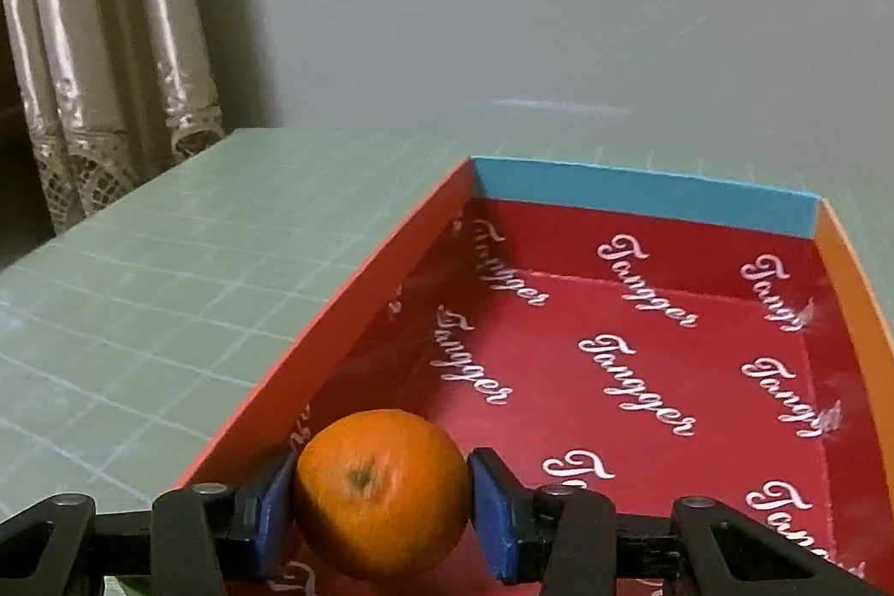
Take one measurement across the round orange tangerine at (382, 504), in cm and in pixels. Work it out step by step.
True size ≈ 3.6 cm
Opposite edges: (382, 409), (382, 583)
Size in the image = 583 − 409 = 174 px
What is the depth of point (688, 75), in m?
0.423
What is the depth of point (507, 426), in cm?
20.8
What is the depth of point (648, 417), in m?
0.202
